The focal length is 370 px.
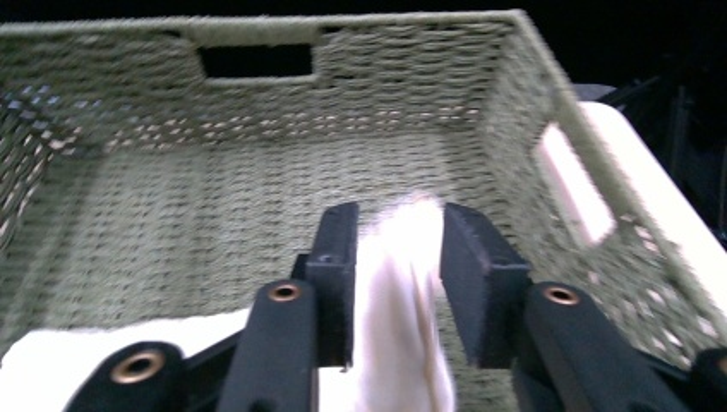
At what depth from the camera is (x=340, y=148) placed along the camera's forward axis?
33.2 centimetres

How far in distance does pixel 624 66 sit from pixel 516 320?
1.362 m

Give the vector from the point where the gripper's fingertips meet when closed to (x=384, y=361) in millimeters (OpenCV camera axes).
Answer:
(5, 91, 121)

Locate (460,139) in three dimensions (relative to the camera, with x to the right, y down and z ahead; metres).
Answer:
(0.091, -0.061, 0.347)

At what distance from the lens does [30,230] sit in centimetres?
27.2

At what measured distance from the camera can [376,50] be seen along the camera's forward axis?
0.881 feet

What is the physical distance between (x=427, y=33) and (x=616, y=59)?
44.31 inches

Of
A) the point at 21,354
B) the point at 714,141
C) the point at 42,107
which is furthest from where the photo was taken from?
the point at 714,141

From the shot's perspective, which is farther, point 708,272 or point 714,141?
point 714,141

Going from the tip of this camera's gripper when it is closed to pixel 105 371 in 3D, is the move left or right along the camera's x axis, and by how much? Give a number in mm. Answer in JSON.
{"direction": "left", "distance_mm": 46}

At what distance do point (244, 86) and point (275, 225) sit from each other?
10.7 cm

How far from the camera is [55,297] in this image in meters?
0.245

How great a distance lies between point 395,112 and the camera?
32.4 centimetres

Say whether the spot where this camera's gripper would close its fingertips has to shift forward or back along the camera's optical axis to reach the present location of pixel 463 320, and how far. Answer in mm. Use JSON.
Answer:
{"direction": "back", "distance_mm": 26}

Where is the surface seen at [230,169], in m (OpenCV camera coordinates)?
(-0.111, -0.031, 0.314)

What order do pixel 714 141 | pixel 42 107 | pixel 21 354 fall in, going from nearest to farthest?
pixel 21 354 → pixel 42 107 → pixel 714 141

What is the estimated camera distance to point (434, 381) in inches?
8.93

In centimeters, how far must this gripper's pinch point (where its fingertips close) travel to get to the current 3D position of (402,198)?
19.6

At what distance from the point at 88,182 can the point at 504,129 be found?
0.336 m

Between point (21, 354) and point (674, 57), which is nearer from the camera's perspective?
point (21, 354)

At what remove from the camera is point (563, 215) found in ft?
0.749

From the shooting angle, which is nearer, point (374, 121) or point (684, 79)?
point (374, 121)

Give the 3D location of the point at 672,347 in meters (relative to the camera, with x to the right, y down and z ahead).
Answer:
(0.133, 0.061, 0.158)

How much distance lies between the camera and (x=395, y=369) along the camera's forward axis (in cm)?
23.0

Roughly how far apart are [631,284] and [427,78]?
0.199 meters

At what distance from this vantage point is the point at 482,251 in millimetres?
79
